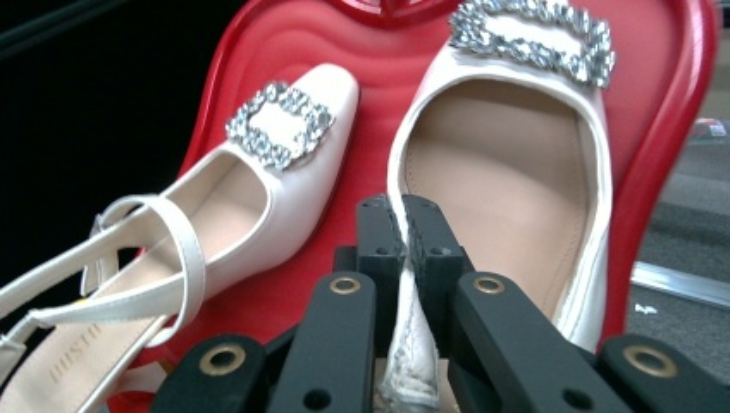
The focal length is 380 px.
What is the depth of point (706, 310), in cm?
106.9
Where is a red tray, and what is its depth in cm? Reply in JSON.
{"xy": [379, 38], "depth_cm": 22.0}
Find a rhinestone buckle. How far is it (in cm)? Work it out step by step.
Position in the image: (278, 155)
Endpoints: (255, 157), (302, 93)
Size in pixels = √((302 − 255)² + (157 − 93)²) = 79 px
True size ≈ 3.9 cm
Depth = focal length × true size ÷ size in pixels = 380 × 3.9 ÷ 79 = 18.8 cm
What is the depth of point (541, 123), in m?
0.147
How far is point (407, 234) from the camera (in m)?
0.095
